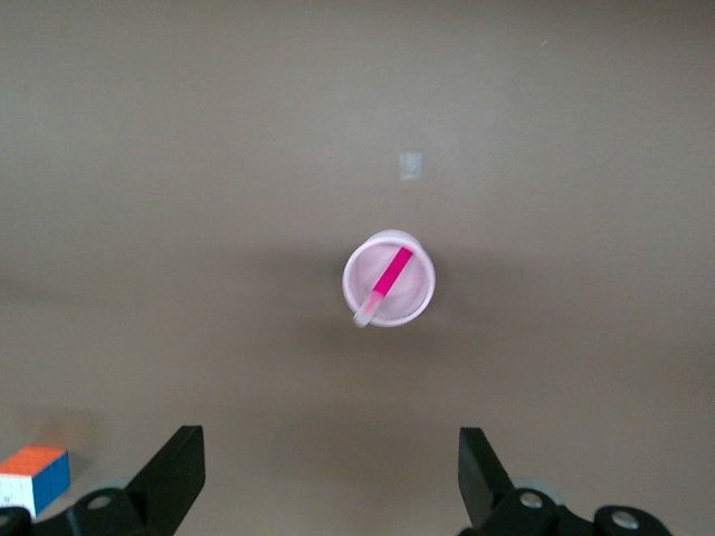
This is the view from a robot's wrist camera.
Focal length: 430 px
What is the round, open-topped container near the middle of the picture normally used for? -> It is normally used for holding drinks or small items.
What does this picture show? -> A pink and white stick-shaped object rests across a pale round cup on a plain beige surface, with a colourful cube at the lower left and two black gripper fingers at the bottom.
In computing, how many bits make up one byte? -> One byte is made up of eight bits.
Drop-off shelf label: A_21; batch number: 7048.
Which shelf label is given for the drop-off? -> The drop-off shelf label is A_21.
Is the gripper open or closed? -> It is open.
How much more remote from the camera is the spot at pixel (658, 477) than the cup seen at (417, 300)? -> 87 mm more distance.
